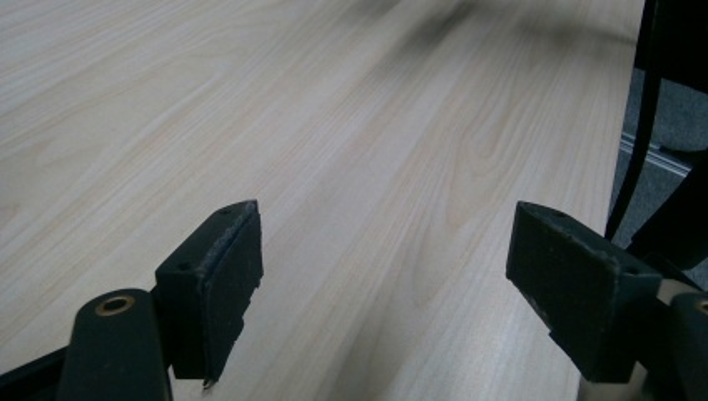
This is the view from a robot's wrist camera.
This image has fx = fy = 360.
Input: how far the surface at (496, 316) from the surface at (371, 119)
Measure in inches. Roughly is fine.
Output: approximately 5 in
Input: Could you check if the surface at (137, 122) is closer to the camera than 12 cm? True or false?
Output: false
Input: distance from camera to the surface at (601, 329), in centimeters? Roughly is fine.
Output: approximately 7 cm
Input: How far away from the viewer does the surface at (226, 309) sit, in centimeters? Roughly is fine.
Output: approximately 7 cm
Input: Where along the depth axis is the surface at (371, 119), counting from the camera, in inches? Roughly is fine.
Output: approximately 8 in
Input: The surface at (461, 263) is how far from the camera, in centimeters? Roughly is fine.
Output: approximately 16 cm
